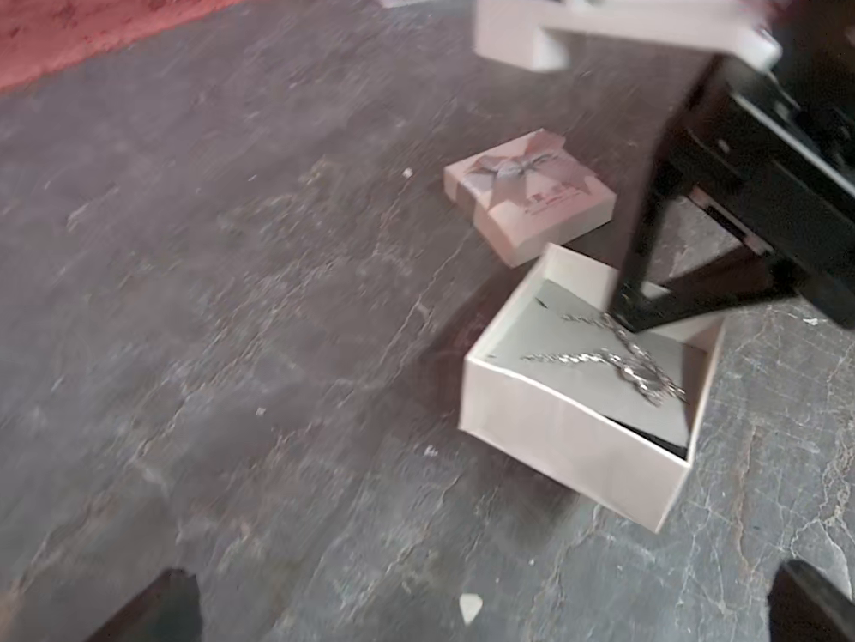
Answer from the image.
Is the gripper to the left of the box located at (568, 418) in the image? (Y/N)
Y.
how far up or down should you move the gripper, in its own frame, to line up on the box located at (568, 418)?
3.2 centimetres down.
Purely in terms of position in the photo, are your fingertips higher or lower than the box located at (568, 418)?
Lower.
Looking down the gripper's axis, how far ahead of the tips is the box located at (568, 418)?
7.8 centimetres.
